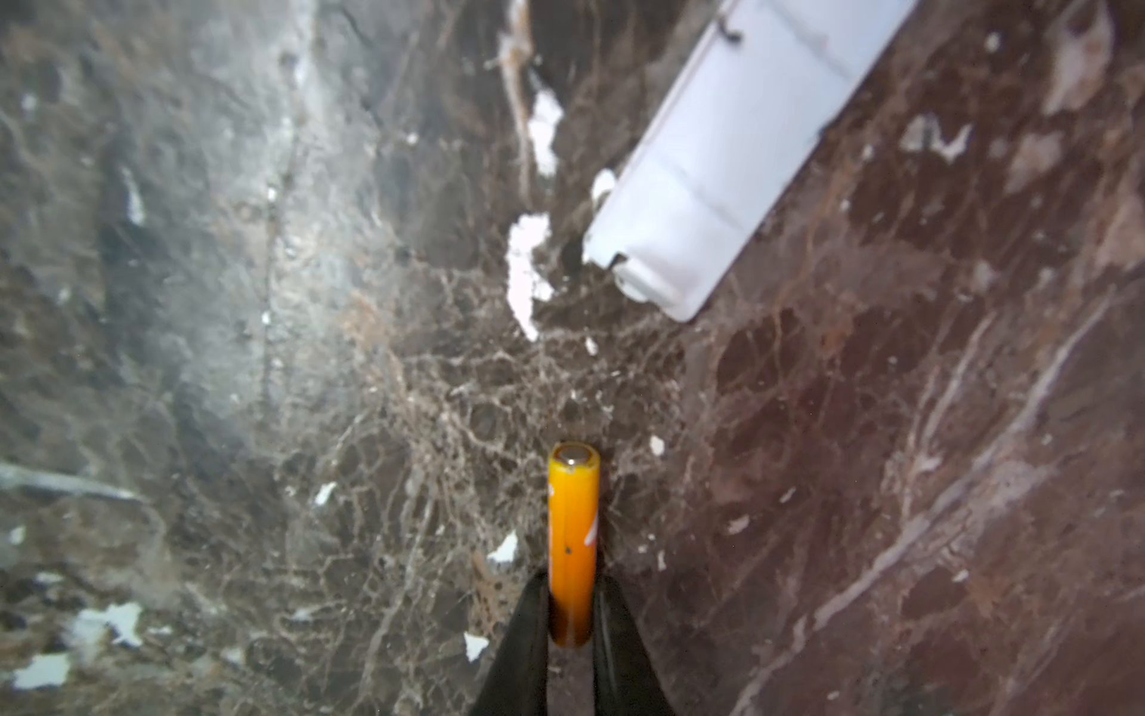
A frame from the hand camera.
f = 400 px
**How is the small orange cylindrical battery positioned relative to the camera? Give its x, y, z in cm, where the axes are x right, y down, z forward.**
(0.1, 1.7, 7.9)

